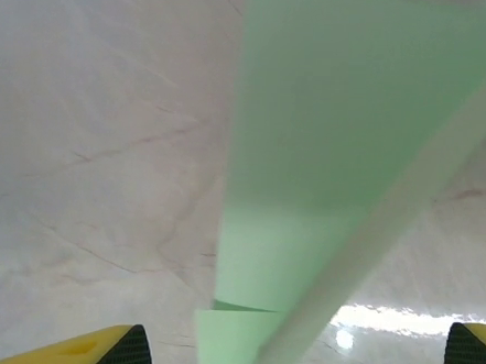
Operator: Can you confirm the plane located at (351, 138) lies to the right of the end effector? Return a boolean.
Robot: true
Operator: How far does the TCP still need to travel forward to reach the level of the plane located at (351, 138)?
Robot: 0.063 metres
